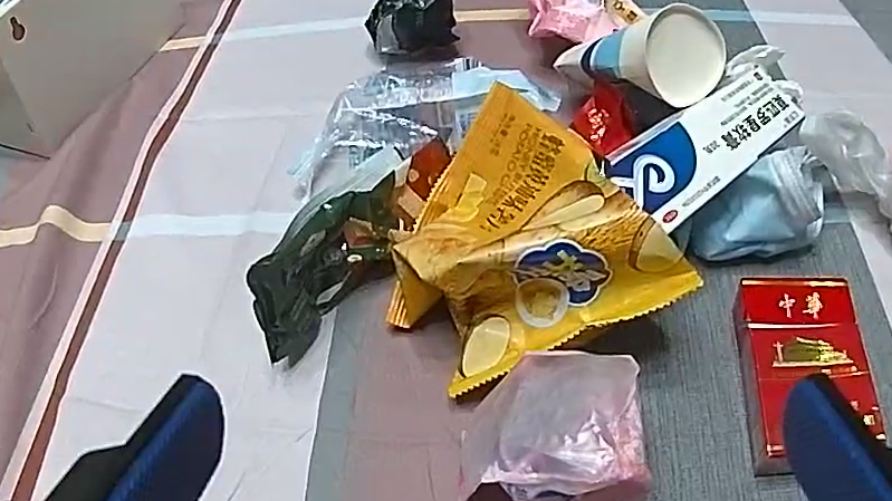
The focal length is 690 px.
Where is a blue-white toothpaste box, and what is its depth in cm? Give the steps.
Location: (707, 146)
Endpoints: (683, 109), (741, 175)
Size in pixels = sqrt((741 - 683)**2 + (175 - 109)**2) = 88 px
Physical size ~ 4.3 cm
Distance = focal length * physical size / size in pixels = 690 * 4.3 / 88 = 33.7 cm
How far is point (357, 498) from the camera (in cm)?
26.3
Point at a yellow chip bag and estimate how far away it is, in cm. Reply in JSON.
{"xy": [528, 241], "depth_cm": 27.3}
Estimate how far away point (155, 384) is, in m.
0.301
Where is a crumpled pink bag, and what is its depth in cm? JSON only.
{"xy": [560, 442], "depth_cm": 21.3}
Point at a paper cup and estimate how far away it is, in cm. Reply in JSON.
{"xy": [655, 51], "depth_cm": 34.7}
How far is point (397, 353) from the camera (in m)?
0.314
